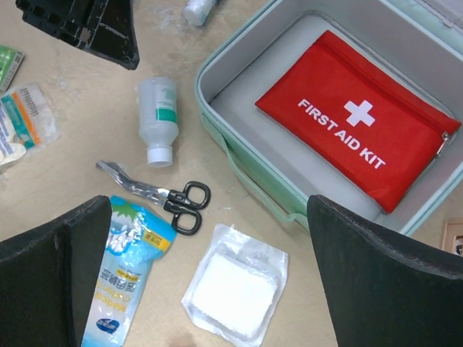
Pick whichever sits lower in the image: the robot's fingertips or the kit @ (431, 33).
the robot's fingertips
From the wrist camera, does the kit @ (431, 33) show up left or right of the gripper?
right
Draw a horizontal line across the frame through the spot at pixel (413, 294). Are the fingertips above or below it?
above
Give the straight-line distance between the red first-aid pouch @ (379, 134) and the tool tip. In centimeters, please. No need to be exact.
~30 cm
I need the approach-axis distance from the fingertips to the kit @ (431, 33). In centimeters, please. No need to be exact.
~25 cm
